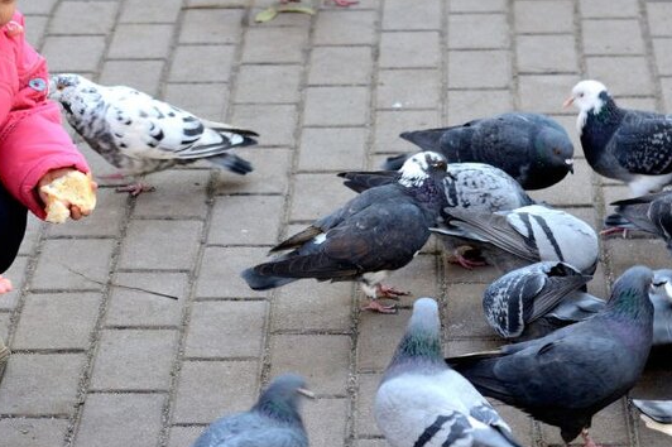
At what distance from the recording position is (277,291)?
5291 mm

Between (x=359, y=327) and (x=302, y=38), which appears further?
(x=302, y=38)

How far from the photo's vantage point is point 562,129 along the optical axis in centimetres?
560

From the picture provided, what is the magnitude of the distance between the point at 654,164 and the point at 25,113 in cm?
226

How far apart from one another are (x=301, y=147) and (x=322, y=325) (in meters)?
1.16

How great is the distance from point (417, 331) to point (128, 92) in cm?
197

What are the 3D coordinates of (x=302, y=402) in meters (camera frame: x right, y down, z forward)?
(-0.10, 0.53, 4.58)

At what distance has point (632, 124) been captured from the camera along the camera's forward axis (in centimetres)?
559

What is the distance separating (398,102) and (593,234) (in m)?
1.48

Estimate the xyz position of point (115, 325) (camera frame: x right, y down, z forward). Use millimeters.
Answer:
(-721, 333, 5070)

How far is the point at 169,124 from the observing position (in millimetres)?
5644

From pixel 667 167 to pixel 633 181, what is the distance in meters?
0.14

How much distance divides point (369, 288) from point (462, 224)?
38 cm

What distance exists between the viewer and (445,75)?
6573mm

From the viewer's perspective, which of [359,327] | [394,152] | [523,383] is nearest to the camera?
[523,383]

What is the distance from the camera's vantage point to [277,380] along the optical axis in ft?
13.6

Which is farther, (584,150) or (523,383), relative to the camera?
(584,150)

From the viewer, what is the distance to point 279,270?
16.3 ft

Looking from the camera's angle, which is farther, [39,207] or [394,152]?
[394,152]

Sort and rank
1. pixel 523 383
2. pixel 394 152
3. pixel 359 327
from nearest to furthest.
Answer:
1. pixel 523 383
2. pixel 359 327
3. pixel 394 152

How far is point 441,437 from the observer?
408 centimetres

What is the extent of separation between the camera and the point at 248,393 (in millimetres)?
4738

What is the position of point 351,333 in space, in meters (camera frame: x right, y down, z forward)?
(0.05, 0.36, 5.05)
